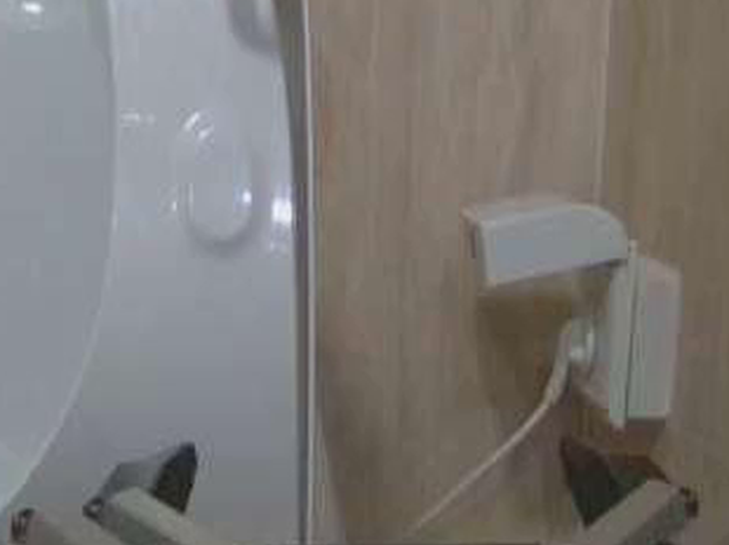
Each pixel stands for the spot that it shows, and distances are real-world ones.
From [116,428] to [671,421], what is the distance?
0.43 metres

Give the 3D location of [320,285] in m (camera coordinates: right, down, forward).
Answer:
(-0.038, 0.008, 0.674)

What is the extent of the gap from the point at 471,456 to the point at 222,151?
44.6 cm

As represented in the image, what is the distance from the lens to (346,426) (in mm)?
686

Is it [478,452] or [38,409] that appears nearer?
[38,409]

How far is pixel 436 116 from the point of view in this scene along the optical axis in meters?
0.66

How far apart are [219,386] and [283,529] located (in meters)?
0.05

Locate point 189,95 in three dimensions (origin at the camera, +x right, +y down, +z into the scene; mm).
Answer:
(-75, -57, 321)

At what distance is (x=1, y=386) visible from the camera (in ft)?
1.20

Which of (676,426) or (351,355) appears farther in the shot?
(351,355)

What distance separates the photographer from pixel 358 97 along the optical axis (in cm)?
66.0

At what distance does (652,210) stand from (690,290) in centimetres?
7.5

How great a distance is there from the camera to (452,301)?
0.69 metres

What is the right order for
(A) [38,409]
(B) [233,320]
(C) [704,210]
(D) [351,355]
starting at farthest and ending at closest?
(D) [351,355]
(C) [704,210]
(A) [38,409]
(B) [233,320]

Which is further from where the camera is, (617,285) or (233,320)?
(617,285)

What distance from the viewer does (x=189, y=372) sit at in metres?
0.31

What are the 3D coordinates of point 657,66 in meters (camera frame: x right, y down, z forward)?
(0.236, -0.124, 0.603)

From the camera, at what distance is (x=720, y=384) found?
1.698ft

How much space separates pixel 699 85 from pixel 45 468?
1.565ft

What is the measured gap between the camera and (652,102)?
24.06 inches

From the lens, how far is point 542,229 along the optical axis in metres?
0.57

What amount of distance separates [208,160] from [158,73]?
0.125ft

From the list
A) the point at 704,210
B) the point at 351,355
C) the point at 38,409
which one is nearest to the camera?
the point at 38,409
